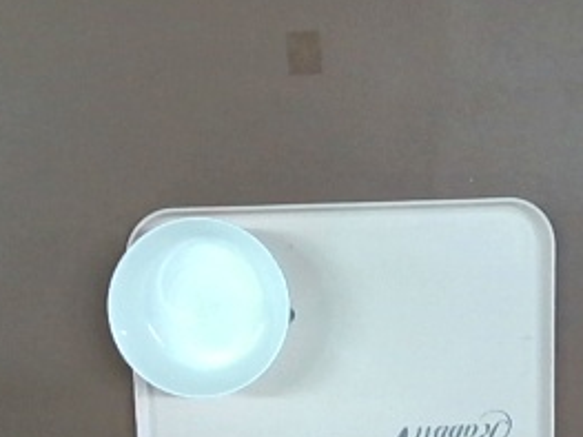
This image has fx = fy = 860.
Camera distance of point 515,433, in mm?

620

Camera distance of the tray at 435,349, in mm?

620

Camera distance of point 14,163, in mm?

616

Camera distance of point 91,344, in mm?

616

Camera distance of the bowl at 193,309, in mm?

601

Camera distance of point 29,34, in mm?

617

